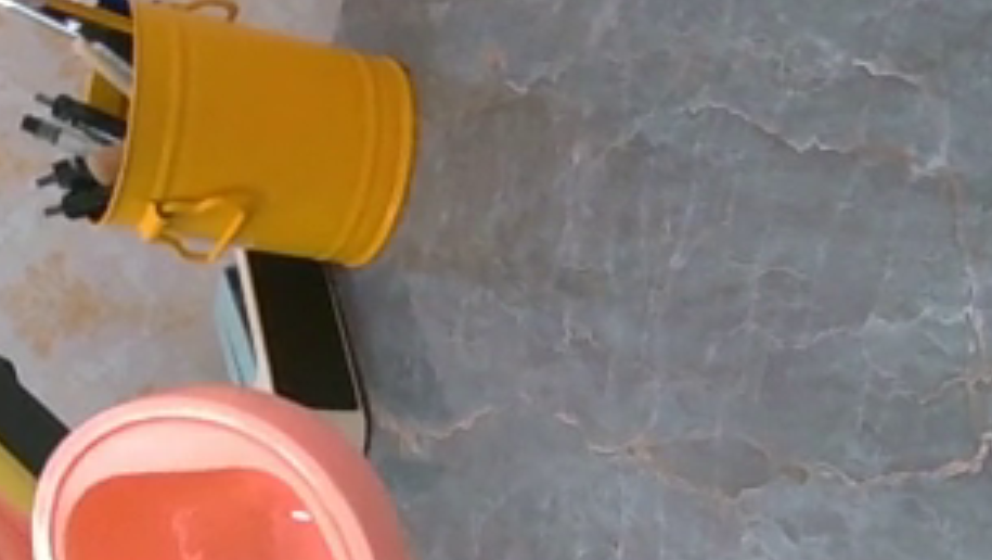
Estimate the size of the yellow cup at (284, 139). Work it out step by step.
Actual size ≈ 11.5 cm
Opposite edges: (129, 117), (412, 158)
Size in pixels = √((412 − 129)² + (158 − 117)²) = 286 px
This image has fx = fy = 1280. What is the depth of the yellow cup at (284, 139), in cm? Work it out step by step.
Distance = focal length × actual size ÷ size in pixels = 1280 × 11.5 ÷ 286 = 51.5 cm
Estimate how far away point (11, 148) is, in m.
0.651
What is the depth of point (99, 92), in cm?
53.8
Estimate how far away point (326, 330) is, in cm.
56.4
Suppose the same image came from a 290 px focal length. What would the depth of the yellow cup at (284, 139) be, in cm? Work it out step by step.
Distance = focal length × actual size ÷ size in pixels = 290 × 11.5 ÷ 286 = 11.7 cm
